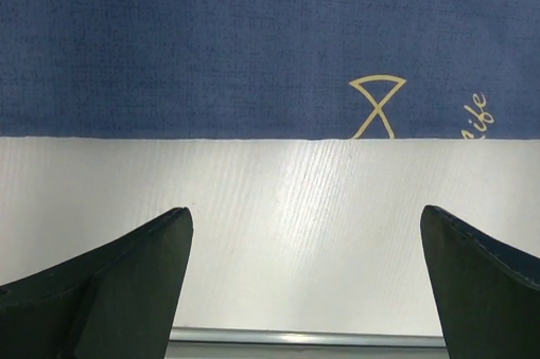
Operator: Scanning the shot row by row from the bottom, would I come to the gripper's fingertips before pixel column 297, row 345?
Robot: no
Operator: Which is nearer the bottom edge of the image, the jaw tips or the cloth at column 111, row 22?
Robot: the jaw tips
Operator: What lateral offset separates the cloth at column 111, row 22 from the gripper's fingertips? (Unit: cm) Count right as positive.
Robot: -12.3
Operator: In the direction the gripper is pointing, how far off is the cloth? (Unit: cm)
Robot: 15.4
